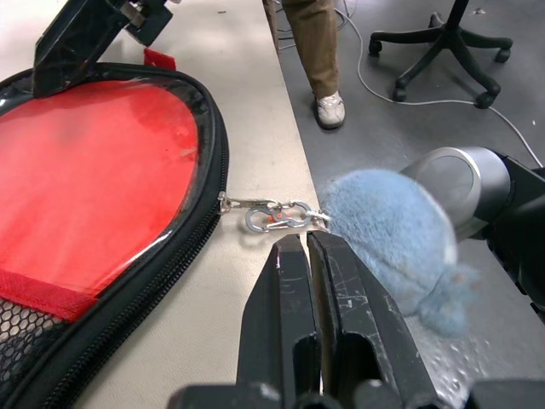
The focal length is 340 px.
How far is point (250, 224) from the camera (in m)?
0.155
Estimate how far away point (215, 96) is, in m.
0.211
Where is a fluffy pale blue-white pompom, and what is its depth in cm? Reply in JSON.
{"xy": [388, 219], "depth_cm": 13.5}
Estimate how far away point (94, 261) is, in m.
0.134
